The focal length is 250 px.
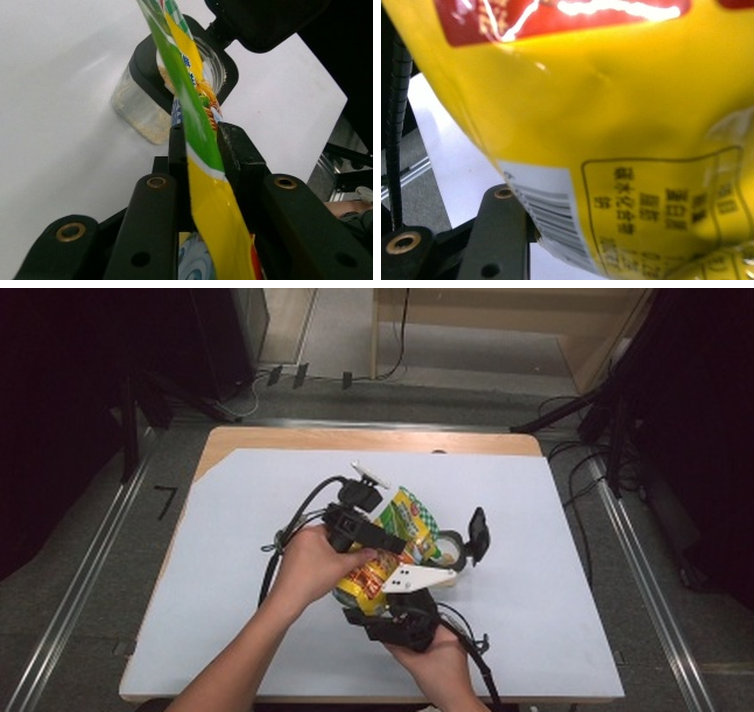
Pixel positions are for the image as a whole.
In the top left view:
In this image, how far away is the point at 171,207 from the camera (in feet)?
0.213

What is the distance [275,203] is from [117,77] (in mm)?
217

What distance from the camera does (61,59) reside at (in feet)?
0.738

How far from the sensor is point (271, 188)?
0.235 feet

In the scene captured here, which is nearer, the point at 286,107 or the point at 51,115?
the point at 51,115

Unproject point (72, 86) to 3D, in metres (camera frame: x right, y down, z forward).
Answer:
(-0.103, -0.048, 0.225)

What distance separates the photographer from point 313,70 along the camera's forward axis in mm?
405

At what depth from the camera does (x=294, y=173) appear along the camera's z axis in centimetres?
33.0

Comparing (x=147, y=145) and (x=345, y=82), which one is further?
(x=345, y=82)

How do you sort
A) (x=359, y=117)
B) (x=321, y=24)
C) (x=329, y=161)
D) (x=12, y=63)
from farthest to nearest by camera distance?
1. (x=329, y=161)
2. (x=359, y=117)
3. (x=321, y=24)
4. (x=12, y=63)

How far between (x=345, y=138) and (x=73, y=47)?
5.233 ft

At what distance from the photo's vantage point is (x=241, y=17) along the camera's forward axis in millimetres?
192

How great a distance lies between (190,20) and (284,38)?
7.3cm

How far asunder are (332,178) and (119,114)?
1509 mm

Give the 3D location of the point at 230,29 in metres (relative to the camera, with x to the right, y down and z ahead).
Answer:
(0.035, -0.089, 0.203)

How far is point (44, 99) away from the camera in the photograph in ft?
0.691

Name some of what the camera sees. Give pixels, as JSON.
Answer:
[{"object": "clear container", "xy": [136, 111]}]

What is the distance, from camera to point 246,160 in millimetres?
80
